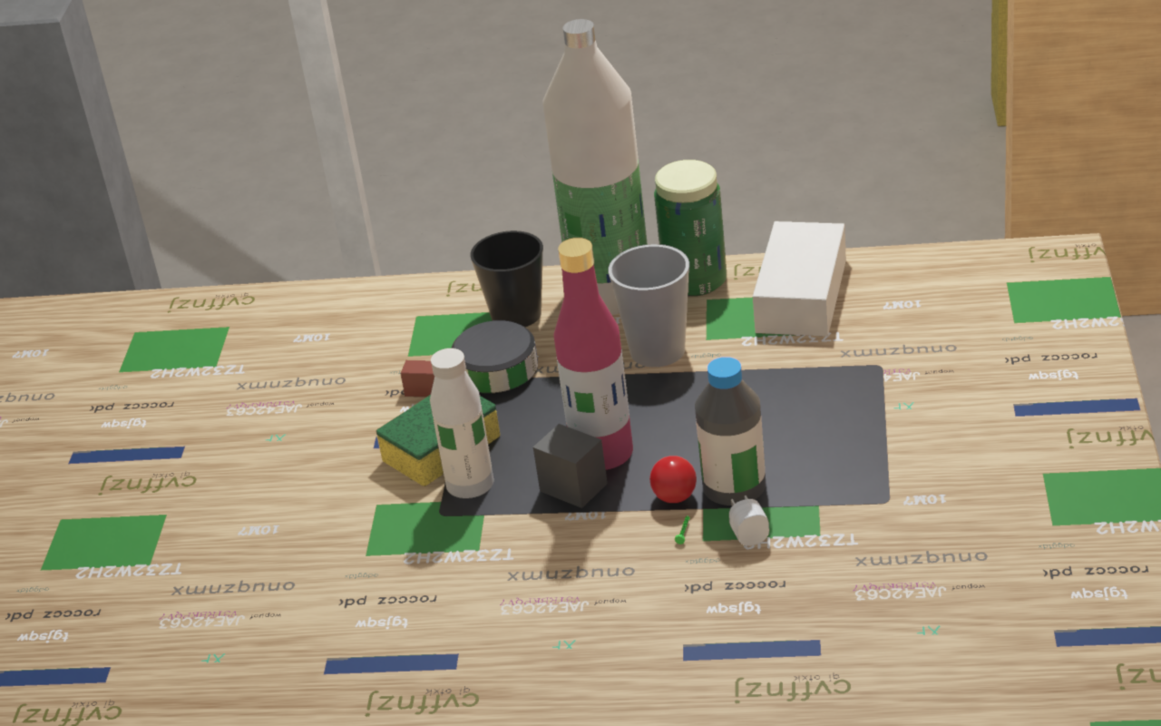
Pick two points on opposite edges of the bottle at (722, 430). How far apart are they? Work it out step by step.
Actual span ~ 5.6 cm
Opposite edges: (698, 433), (761, 427)
Span in pixels = sqrt((761 - 698)**2 + (433 - 427)**2) = 63 px
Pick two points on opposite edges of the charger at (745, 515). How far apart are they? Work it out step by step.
Actual span ~ 4.2 cm
Opposite edges: (738, 501), (759, 543)
Span in pixels = sqrt((759 - 738)**2 + (543 - 501)**2) = 47 px
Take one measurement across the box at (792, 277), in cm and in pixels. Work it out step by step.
Actual span ~ 8.2 cm
Opposite edges: (758, 276), (840, 280)
Span in pixels = sqrt((840 - 758)**2 + (280 - 276)**2) = 82 px
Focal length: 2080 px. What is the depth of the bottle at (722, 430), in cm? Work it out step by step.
Depth = focal length * actual span / span in pixels = 2080 * 5.6 / 63 = 184.9 cm
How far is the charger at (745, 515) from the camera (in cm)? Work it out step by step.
Depth = focal length * actual span / span in pixels = 2080 * 4.2 / 47 = 185.9 cm
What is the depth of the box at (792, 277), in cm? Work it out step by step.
Depth = focal length * actual span / span in pixels = 2080 * 8.2 / 82 = 208.0 cm
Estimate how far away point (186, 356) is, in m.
2.182
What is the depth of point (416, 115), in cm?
426.3
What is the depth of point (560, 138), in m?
2.047
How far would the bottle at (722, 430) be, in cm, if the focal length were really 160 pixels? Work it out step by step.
Depth = focal length * actual span / span in pixels = 160 * 5.6 / 63 = 14.2 cm
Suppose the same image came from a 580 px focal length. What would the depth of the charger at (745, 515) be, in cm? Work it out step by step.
Depth = focal length * actual span / span in pixels = 580 * 4.2 / 47 = 51.8 cm
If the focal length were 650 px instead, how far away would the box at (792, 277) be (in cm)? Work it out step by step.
Depth = focal length * actual span / span in pixels = 650 * 8.2 / 82 = 65.0 cm
